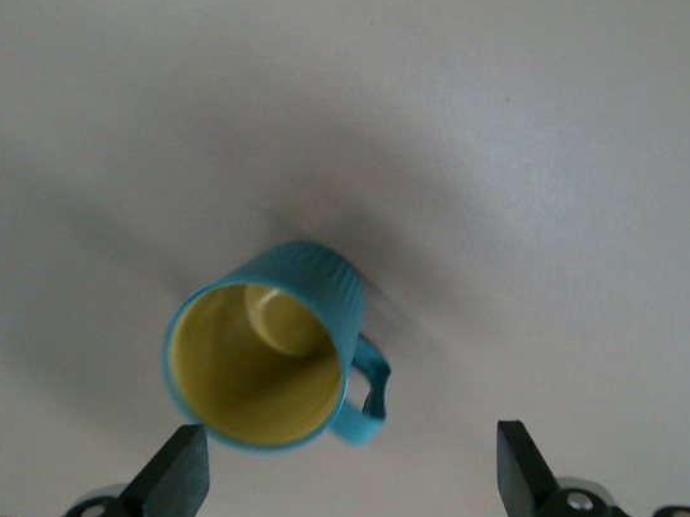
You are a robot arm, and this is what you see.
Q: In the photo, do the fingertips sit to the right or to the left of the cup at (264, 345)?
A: right
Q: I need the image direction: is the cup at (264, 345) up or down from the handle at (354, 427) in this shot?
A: up
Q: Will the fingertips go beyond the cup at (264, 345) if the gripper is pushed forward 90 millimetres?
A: no
